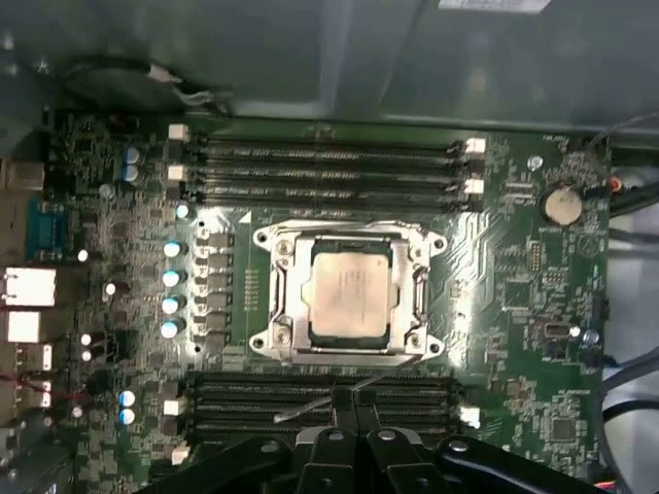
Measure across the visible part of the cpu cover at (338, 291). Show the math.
Physical size ≈ 8.2 cm
Endpoints: (269, 289), (426, 295)
Apparent size = √((426 − 269)² + (295 − 289)²) = 157 px
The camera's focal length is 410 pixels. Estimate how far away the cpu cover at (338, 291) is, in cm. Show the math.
Distance from the camera = focal length × physical size ÷ apparent size = 410 × 8.2 ÷ 157 = 21.4 cm
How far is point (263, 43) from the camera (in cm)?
14.6
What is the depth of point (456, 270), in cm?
22.0
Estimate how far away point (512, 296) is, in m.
0.222
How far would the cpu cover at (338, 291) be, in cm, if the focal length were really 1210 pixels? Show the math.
Distance from the camera = focal length × physical size ÷ apparent size = 1210 × 8.2 ÷ 157 = 63.2 cm
